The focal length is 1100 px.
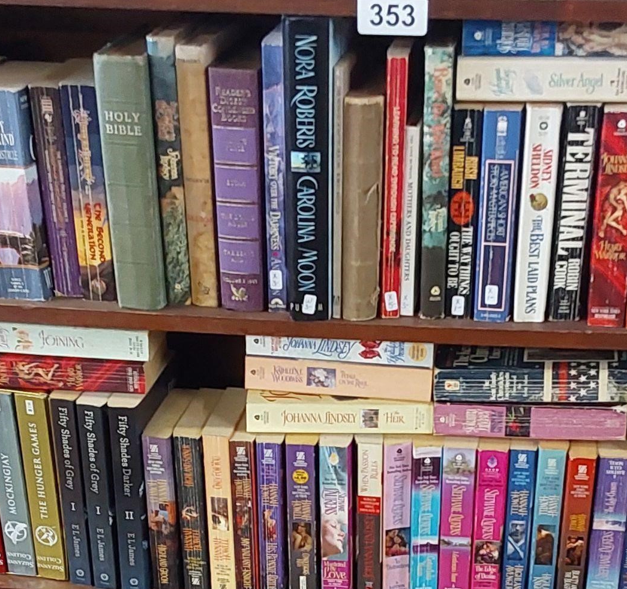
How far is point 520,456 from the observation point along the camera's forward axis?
137 centimetres

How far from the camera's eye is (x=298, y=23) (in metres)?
1.16

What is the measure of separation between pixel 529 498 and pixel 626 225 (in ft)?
1.28

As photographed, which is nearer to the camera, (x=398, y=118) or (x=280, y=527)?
(x=398, y=118)

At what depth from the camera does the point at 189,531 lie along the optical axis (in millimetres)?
1479

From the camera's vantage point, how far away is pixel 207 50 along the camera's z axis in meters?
1.23

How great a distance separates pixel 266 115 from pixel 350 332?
0.89 ft

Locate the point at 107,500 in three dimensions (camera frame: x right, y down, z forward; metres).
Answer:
(-0.27, 0.27, 1.46)

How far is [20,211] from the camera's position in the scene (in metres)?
1.31

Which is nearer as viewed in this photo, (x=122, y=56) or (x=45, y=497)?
(x=122, y=56)

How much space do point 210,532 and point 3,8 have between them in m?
0.75

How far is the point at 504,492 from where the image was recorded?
1.40 meters

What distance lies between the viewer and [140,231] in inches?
50.8

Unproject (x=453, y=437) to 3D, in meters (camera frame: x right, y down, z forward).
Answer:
(0.18, 0.18, 1.39)

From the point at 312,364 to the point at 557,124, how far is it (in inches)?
16.5

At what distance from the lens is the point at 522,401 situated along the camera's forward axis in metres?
1.35

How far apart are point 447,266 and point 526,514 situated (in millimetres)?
366

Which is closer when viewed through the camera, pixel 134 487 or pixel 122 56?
pixel 122 56

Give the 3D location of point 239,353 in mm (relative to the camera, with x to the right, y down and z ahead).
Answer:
(-112, 91, 1673)

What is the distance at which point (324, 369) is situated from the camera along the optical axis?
4.48 ft

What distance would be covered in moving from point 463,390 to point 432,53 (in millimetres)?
421
